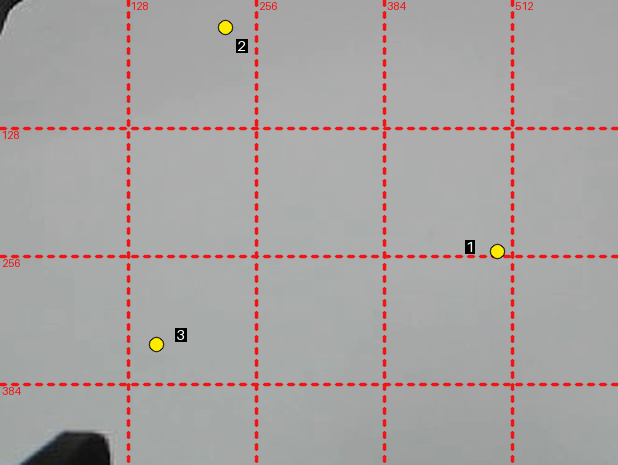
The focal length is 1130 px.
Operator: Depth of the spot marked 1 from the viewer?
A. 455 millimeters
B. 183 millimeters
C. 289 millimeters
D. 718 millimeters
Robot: A. 455 millimeters
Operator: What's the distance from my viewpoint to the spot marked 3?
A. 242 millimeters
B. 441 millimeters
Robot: B. 441 millimeters
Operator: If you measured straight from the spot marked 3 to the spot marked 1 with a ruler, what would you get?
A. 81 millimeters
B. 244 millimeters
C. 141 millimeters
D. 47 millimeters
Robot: C. 141 millimeters
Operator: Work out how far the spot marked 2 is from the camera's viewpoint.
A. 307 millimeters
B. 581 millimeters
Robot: B. 581 millimeters
